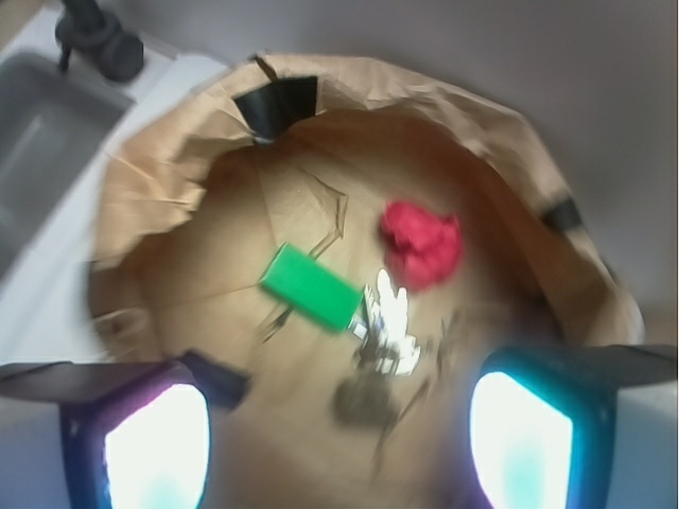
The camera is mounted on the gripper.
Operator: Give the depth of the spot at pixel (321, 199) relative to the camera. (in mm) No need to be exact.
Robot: 238 millimeters.
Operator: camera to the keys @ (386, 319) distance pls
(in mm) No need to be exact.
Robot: 229 millimeters.
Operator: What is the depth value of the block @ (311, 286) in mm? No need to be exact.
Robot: 218 millimeters.
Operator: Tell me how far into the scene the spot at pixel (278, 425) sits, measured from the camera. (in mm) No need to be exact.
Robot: 217 millimeters.
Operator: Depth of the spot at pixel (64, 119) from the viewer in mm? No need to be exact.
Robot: 252 millimeters.
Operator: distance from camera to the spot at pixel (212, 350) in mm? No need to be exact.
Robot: 220 millimeters.
